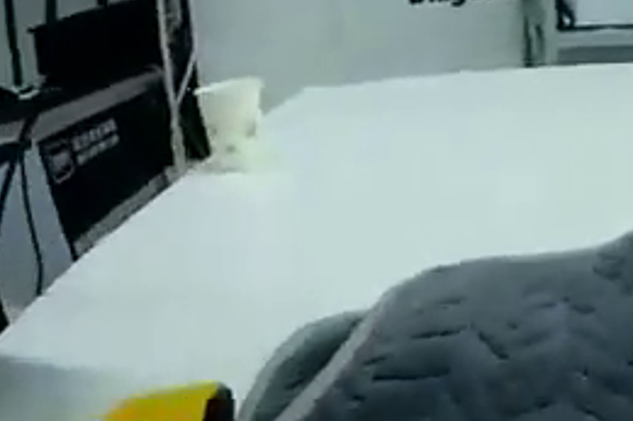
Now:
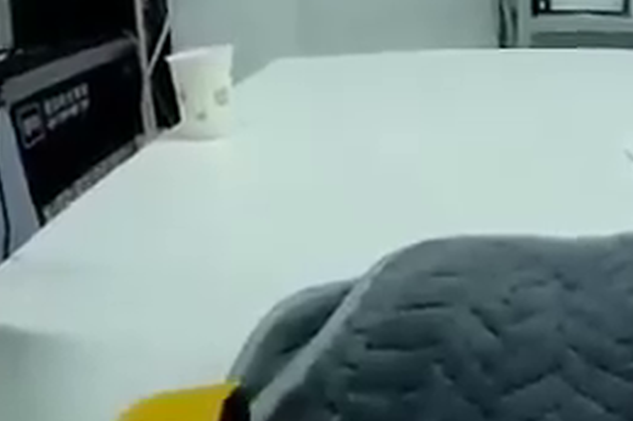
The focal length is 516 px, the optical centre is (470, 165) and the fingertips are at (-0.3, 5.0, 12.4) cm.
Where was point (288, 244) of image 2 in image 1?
[319, 274]
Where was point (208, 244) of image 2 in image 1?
[239, 276]
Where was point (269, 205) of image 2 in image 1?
[300, 235]
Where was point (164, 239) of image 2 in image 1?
[196, 272]
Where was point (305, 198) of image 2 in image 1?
[336, 227]
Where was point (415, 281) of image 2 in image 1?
[424, 310]
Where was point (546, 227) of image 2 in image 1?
[558, 244]
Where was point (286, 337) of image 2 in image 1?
[294, 371]
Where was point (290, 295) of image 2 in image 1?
[300, 328]
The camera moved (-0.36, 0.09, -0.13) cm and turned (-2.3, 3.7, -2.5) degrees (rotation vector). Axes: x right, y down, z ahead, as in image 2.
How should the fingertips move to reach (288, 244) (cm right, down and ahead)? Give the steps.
In image 1: (319, 274)
Lens distortion: too large to triangulate
Estimated depth ≈ 27.9 cm
Right of the camera ≈ -10.4 cm
Down from the camera ≈ 4.5 cm
From the fingertips = (right, down, depth) - fingertips = (-10.4, 4.5, 27.9) - (-0.3, 5.0, 12.4) = (-10.1, -0.5, 15.5) cm
If I closed now, would that point be between the fingertips? no
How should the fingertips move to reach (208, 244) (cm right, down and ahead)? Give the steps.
In image 1: (239, 276)
Lens distortion: too large to triangulate
Estimated depth ≈ 27.7 cm
Right of the camera ≈ -15.6 cm
Down from the camera ≈ 4.7 cm
From the fingertips = (right, down, depth) - fingertips = (-15.6, 4.7, 27.7) - (-0.3, 5.0, 12.4) = (-15.3, -0.3, 15.3) cm
If I closed now, would that point be between the fingertips? no
